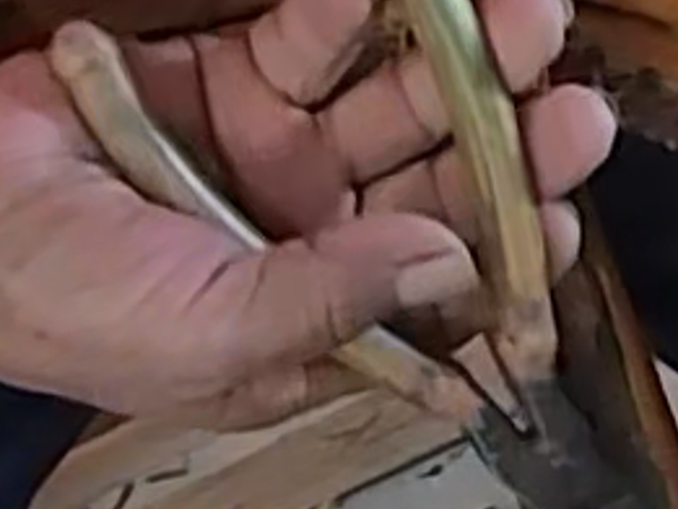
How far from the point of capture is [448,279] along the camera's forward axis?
28.8 centimetres

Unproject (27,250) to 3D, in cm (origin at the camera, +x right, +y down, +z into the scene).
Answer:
(-5.8, -0.1, 27.3)

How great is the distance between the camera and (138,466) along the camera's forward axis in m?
0.550

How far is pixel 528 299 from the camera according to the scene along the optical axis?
303 millimetres

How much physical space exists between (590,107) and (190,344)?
9.3 cm

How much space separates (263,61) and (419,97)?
0.033m

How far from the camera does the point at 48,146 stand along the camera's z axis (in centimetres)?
28.4

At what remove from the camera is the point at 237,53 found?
12.05 inches

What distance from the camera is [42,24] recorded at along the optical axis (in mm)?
327

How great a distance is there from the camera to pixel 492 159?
0.966ft

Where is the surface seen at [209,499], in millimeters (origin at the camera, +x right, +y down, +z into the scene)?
(-53, 99, 591)

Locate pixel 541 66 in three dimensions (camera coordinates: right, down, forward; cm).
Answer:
(4.0, -3.7, 28.9)

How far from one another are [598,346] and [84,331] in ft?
0.394

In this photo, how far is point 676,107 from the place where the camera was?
1.072 feet

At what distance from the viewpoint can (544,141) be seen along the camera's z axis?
0.296 m
